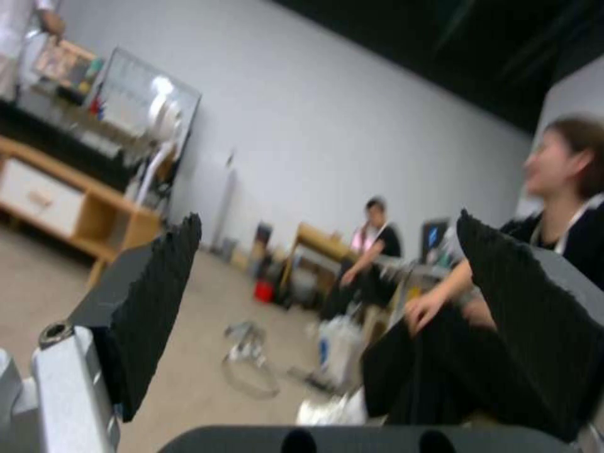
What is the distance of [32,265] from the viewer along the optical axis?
161.8 cm

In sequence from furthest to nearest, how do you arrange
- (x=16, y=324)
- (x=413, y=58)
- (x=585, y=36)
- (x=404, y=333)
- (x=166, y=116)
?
(x=413, y=58) > (x=585, y=36) > (x=166, y=116) > (x=16, y=324) > (x=404, y=333)

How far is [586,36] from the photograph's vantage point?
373.0 cm

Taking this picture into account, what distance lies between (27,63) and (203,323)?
297.9cm

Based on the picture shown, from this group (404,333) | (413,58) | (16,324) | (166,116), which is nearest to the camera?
(404,333)

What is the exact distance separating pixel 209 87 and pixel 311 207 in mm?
2121

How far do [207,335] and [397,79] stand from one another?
169.09 inches

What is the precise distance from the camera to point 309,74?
482.9 centimetres

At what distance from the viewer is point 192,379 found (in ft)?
4.449

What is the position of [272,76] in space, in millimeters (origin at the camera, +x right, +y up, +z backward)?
(-462, 1781, -4815)

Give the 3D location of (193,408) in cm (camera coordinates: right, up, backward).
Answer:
(-42.1, -52.8, -118.4)

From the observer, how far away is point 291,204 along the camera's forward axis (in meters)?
4.792

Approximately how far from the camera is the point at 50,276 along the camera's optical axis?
159.4 centimetres

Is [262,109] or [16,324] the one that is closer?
[16,324]

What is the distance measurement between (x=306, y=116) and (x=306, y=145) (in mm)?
344

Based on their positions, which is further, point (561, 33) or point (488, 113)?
point (488, 113)

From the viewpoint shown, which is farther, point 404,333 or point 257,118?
point 257,118

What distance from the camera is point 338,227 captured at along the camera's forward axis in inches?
189.09

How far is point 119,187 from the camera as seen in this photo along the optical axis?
2061 mm

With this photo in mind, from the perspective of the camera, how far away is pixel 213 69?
4789mm

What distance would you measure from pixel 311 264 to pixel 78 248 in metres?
2.861

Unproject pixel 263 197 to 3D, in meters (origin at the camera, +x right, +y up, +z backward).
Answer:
(-0.605, 0.344, -4.783)

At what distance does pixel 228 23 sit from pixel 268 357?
13.958 feet
